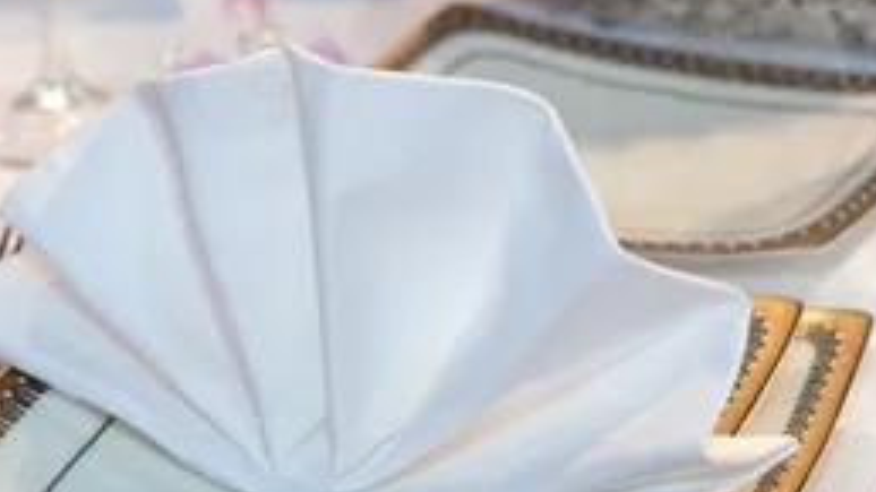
For this image, determine the depth of the folded white napkin. A rough figure will do.
The folded white napkin sits about 1085 mm away.
How far from pixel column 361, row 300 is the folded white napkin @ column 368, row 310? A rough figure will do.
Somewhere around 4 mm.
i need the depth for pixel column 219, row 188
A rough figure will do.
Approximately 1107 mm.
What's the distance to pixel column 256, row 276 from the camera position? A rough figure will do.
Around 1098 mm.
Can you tell how far pixel column 361, row 300 is from the camera? A rough figure will do.
Around 1087 mm.
Check whether the distance from the camera to pixel column 310, row 344 exceeds 2000 mm. True or false?
False
